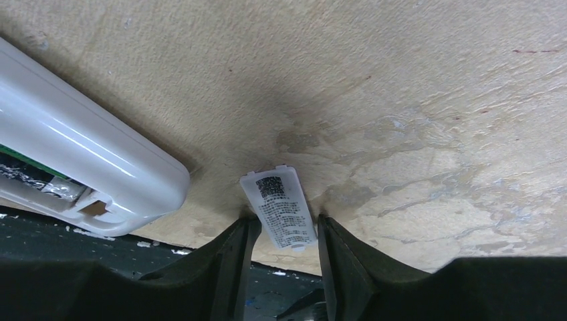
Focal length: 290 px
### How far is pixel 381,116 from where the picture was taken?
roughly 10.1 cm

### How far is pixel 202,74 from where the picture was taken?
roughly 8.5 cm

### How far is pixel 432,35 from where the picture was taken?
roughly 7.9 cm

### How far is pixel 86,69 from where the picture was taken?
roughly 8.2 cm

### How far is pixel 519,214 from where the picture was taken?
roughly 16.0 cm

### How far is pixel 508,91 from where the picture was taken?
roughly 9.5 cm

